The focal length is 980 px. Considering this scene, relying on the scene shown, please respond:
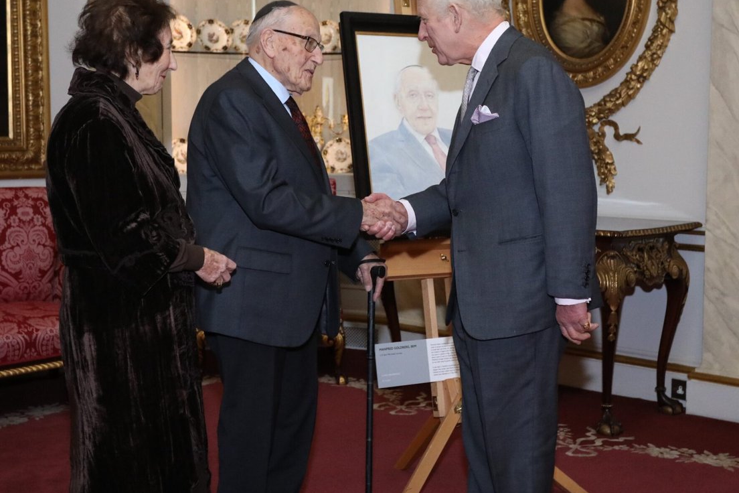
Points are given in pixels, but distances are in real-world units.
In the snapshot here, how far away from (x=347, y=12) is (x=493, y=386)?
5.22 feet

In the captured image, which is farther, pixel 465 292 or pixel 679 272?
pixel 679 272

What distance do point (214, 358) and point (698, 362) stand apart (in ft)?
9.15

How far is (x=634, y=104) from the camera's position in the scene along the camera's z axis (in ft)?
16.7

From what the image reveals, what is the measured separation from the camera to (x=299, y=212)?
2790 millimetres

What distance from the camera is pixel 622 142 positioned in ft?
16.9

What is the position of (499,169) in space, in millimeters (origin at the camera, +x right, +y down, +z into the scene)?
(344, -204, 2590)

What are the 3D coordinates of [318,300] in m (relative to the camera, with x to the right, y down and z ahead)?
(-0.15, 0.16, 2.97)

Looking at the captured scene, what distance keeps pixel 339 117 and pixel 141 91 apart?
3544mm

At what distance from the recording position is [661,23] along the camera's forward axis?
493 cm

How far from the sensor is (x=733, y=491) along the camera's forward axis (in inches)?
148

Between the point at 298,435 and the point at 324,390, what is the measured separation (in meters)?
2.28

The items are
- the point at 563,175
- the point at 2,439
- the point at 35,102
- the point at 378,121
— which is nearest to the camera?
the point at 563,175

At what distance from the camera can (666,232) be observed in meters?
4.65

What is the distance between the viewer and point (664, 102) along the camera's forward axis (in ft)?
16.4

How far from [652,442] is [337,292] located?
1.98 metres

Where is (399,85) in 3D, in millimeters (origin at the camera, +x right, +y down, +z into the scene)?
(116, -615, 3737)

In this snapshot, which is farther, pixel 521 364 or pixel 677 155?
pixel 677 155

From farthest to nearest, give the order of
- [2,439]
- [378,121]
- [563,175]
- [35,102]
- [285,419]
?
1. [35,102]
2. [2,439]
3. [378,121]
4. [285,419]
5. [563,175]

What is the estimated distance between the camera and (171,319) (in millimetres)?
2559

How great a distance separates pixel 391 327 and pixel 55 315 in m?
1.79

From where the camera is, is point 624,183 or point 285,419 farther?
point 624,183

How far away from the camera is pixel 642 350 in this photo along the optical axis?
5.15 m
